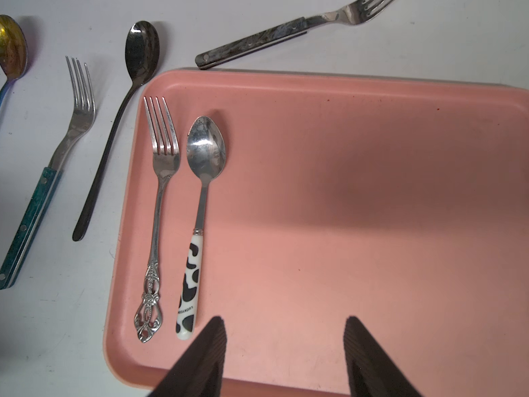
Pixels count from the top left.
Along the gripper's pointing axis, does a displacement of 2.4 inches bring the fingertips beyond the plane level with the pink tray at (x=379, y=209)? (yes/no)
no

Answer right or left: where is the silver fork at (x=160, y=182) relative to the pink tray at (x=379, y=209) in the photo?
left

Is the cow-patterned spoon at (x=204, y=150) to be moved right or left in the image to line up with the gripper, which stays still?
right

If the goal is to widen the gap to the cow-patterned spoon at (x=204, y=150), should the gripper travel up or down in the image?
down

